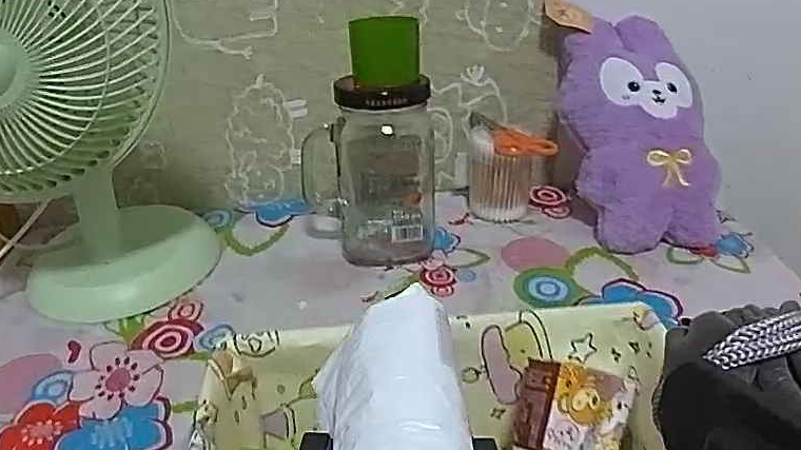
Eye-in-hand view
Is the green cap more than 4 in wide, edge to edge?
no
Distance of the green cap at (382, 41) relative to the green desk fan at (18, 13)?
As the crow flies, the green desk fan at (18, 13) to the green cap at (382, 41) is 9.6 in.
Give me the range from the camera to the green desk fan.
The depth of the green desk fan is 11.7 in.
